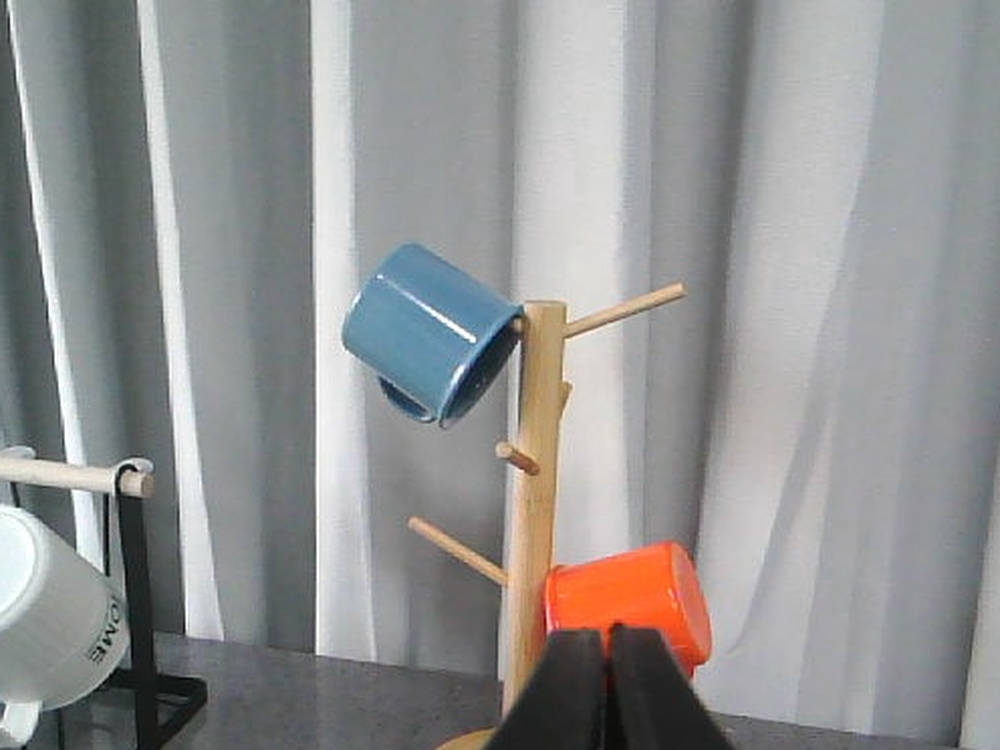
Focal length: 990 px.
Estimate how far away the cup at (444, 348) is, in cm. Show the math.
Actual span ≈ 7.9 cm
Edges: (358, 293), (492, 379)
Span in the image = sqrt((492 - 358)^2 + (379 - 293)^2) = 159 px
Distance = focal length * actual span / span in the image = 990 * 7.9 / 159 = 49.2 cm
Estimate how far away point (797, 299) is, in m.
0.582
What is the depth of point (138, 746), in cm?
58.8
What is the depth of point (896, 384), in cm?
59.7
